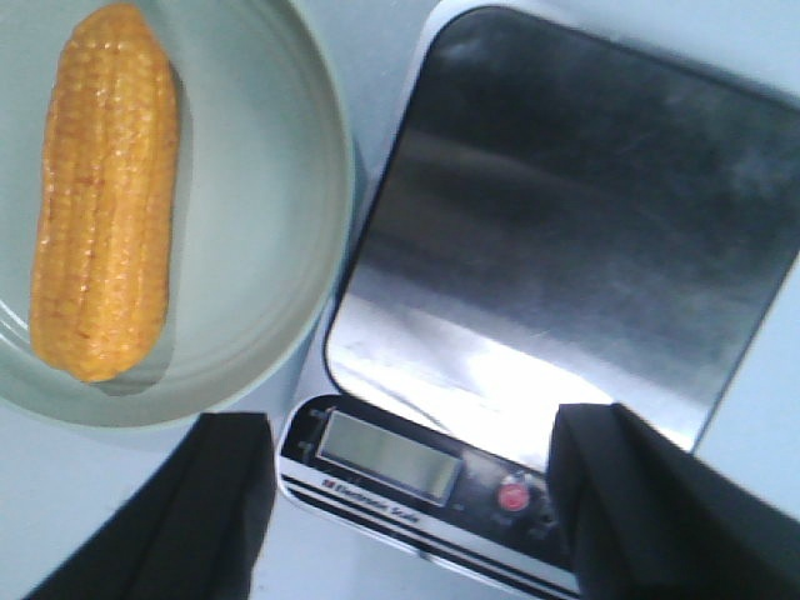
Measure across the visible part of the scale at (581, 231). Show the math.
Actual span ~ 20.0 cm
Opposite edges: (453, 568), (647, 53)
Span in the image = sqrt((647 - 453)**2 + (568 - 53)**2) = 550 px
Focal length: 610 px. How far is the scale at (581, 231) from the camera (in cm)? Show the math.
Depth = focal length * actual span / span in the image = 610 * 20.0 / 550 = 22.2 cm
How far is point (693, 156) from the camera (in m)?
0.20
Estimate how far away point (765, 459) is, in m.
0.25
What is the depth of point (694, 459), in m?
0.10
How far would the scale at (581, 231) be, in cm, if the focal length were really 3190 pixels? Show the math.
Depth = focal length * actual span / span in the image = 3190 * 20.0 / 550 = 116.0 cm
